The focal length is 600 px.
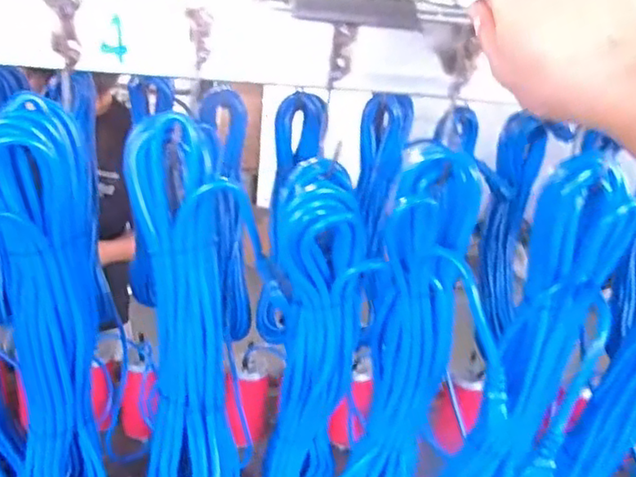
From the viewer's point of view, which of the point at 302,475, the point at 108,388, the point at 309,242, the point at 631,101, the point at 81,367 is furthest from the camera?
the point at 108,388

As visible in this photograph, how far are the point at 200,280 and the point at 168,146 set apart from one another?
10.3 centimetres

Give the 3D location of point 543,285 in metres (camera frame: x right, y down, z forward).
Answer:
(0.177, 0.038, 0.494)

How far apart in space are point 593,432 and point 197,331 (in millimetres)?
369

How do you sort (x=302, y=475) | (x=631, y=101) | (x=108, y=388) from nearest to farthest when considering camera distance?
(x=631, y=101), (x=302, y=475), (x=108, y=388)

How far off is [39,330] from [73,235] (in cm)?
8.1

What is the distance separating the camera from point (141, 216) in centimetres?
44.6

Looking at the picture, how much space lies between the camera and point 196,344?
1.529ft

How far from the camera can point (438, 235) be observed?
462mm

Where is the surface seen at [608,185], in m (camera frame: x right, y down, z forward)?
(0.210, -0.039, 0.461)

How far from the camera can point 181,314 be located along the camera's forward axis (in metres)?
0.46

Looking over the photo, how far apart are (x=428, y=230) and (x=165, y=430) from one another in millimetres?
269

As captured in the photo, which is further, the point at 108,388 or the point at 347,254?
the point at 108,388

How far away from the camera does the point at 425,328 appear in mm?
492

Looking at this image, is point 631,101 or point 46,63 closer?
point 631,101

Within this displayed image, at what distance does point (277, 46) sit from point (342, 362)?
26.2 centimetres

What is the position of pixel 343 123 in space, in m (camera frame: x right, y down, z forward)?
(0.031, -0.148, 0.793)

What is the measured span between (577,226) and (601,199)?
0.03 metres

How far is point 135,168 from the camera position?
0.43m

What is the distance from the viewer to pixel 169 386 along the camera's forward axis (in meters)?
0.48

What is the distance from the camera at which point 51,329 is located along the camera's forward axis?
45.1cm

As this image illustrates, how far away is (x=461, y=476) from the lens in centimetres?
56.9

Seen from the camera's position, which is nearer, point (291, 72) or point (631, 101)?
point (631, 101)
